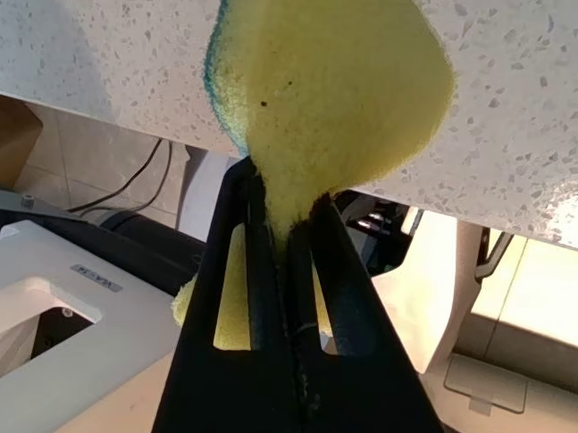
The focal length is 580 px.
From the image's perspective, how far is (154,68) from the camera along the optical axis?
27.4 centimetres

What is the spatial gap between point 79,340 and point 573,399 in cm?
118.8

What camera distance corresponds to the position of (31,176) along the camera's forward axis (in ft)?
5.638

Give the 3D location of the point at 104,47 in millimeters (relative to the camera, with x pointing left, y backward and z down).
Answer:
(93, -280, -85)

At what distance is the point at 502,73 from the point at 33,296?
1.029ft

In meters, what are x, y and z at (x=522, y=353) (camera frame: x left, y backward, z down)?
(-0.481, -1.275, 0.284)

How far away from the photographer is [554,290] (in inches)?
46.95

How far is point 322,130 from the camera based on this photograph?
13.0cm

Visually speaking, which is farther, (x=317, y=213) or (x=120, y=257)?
(x=120, y=257)

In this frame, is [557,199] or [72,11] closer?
[557,199]

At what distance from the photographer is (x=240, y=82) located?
12.6cm

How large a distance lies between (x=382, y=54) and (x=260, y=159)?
3.8 centimetres

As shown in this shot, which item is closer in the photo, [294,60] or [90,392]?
[294,60]

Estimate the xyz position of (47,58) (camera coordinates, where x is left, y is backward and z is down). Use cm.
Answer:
(13.2, -30.0, -8.7)

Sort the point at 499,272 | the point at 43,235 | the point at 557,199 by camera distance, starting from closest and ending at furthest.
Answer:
1. the point at 557,199
2. the point at 43,235
3. the point at 499,272

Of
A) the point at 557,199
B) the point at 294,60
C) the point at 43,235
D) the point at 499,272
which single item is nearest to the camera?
the point at 294,60

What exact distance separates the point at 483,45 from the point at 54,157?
5.374 feet

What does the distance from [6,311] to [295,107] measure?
1.000ft

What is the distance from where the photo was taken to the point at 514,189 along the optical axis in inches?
9.21

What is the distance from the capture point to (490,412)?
1186mm

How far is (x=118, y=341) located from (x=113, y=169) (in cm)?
132.9

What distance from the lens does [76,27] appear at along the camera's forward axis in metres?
0.282

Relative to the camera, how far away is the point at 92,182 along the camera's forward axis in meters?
1.635
